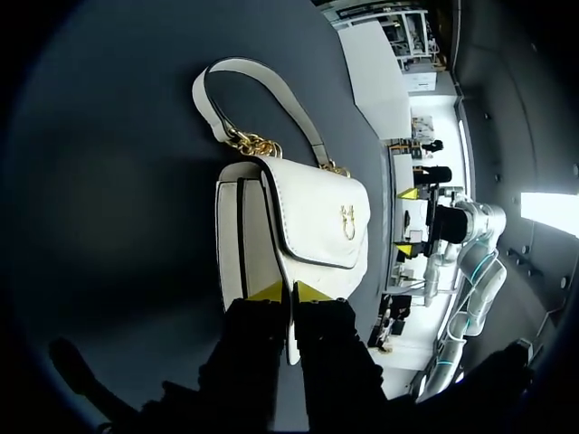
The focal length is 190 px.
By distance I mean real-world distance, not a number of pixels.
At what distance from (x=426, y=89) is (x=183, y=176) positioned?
17.281ft

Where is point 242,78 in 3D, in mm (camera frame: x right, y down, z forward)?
(-44, -127, 140)

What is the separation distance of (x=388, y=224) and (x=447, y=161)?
15.371 ft

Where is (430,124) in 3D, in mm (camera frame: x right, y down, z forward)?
(3857, -2492, 3739)

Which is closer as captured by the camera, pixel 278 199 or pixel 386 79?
pixel 278 199

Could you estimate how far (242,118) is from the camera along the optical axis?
0.146m

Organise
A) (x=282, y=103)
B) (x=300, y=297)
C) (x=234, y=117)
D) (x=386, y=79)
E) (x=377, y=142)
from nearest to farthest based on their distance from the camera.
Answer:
(x=300, y=297)
(x=234, y=117)
(x=282, y=103)
(x=386, y=79)
(x=377, y=142)

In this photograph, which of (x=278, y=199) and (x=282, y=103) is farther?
(x=282, y=103)

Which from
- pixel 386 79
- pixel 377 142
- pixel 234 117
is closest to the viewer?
pixel 234 117

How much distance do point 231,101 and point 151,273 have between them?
142 mm

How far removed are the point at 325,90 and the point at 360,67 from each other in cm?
25.6

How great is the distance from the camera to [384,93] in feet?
1.211

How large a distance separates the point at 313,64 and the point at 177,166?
0.291 meters

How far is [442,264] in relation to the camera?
1220 mm

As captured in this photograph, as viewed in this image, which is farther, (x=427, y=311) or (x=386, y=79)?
(x=427, y=311)

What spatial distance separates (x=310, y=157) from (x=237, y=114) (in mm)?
121

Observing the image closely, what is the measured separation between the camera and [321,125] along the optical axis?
0.265 meters

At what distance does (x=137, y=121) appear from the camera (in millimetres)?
78

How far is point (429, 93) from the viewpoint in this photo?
3019mm

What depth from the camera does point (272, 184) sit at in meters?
0.101

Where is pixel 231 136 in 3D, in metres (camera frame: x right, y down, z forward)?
(-0.041, -0.056, 0.123)

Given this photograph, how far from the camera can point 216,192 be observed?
125 mm

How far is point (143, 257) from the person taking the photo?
87mm
